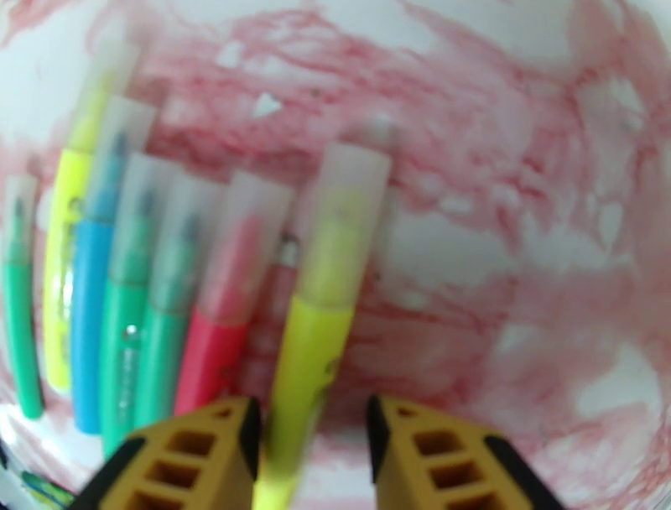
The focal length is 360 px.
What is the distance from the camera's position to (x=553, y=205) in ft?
0.249

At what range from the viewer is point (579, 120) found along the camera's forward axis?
0.231 ft

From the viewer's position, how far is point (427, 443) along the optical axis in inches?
2.78

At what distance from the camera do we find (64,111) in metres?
0.095

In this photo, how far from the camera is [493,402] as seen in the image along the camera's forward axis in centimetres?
8.7

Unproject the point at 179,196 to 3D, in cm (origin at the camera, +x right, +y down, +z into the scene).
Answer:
(-3.5, -1.1, 8.2)

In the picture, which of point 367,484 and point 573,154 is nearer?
point 573,154

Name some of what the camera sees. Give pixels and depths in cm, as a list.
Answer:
- yellow pen (310,352): 7.8 cm
- row mid-tabletop (222,306): 8.2 cm

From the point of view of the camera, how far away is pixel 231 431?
0.225 feet

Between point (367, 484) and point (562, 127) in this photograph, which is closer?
point (562, 127)

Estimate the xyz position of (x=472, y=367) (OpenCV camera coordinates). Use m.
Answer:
(0.044, 0.035, 0.086)

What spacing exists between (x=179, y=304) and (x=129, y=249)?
2.1 centimetres

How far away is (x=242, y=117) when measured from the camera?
0.282ft

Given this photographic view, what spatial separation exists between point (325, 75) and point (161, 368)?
9.1 cm

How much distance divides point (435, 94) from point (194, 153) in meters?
0.065

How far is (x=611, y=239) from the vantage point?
7.3cm

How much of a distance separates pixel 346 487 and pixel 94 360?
98 mm
